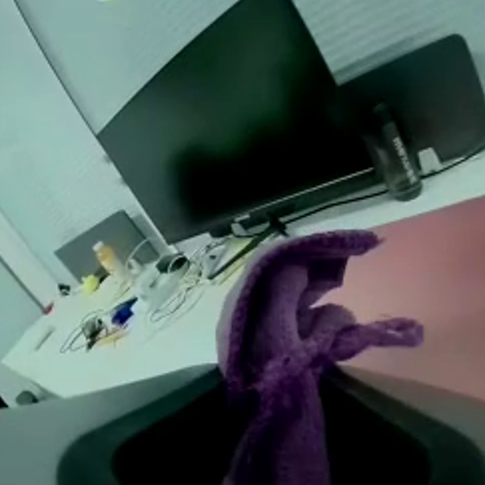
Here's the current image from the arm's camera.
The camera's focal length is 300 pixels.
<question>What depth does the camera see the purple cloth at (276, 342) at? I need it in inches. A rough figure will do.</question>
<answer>3 in</answer>
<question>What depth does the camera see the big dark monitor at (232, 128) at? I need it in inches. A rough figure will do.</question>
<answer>22 in</answer>
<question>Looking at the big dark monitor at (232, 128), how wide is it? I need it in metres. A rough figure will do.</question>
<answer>0.34 m</answer>
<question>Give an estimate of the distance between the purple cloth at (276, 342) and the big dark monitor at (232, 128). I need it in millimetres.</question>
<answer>522 mm</answer>
